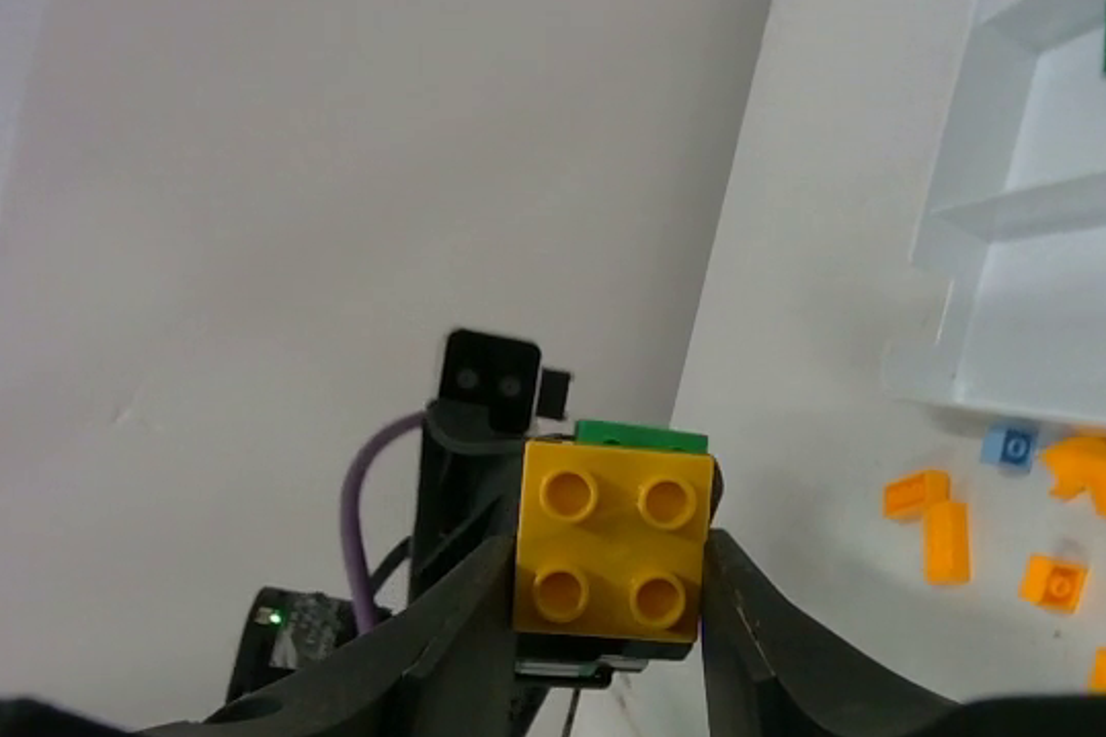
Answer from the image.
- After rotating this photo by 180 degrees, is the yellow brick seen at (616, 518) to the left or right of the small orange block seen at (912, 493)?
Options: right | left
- right
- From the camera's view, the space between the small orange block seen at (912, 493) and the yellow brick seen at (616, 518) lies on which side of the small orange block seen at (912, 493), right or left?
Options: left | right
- left
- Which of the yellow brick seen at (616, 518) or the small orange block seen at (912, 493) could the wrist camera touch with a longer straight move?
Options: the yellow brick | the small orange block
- the small orange block
